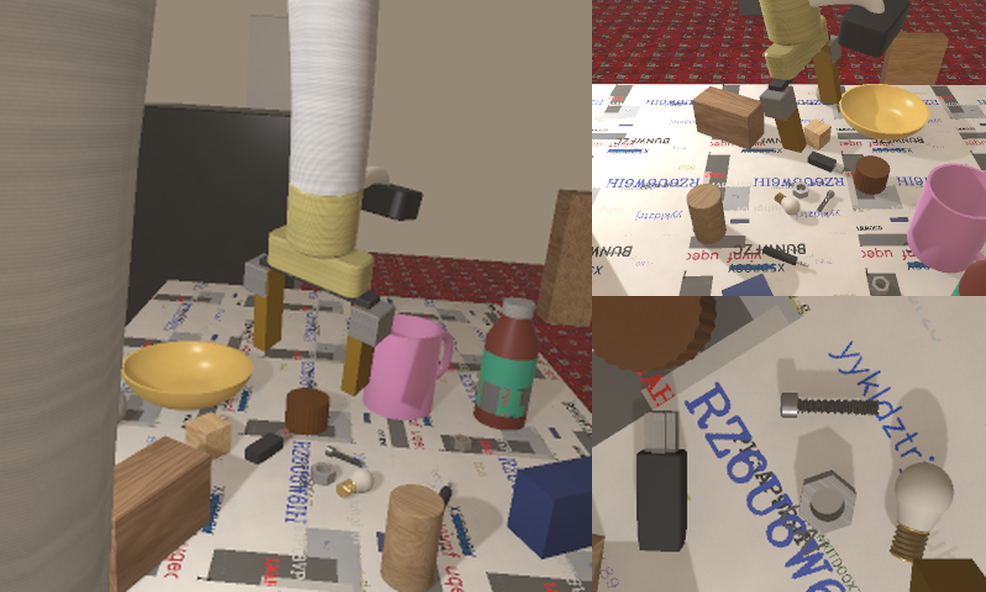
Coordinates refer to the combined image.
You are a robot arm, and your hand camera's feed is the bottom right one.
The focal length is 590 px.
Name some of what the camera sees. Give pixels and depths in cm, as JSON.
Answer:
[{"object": "bolt", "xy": [826, 406], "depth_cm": 21.4}, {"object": "nut", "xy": [823, 518], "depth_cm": 22.1}, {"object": "cap", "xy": [644, 307], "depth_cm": 18.9}, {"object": "plug", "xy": [662, 484], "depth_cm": 21.7}, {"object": "bulb", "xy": [919, 508], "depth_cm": 20.7}]

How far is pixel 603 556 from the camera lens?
0.235 metres

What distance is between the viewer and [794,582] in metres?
0.233

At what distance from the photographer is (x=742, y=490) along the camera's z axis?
0.748ft

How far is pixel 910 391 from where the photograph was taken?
0.219 m

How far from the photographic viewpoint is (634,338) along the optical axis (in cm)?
19.0
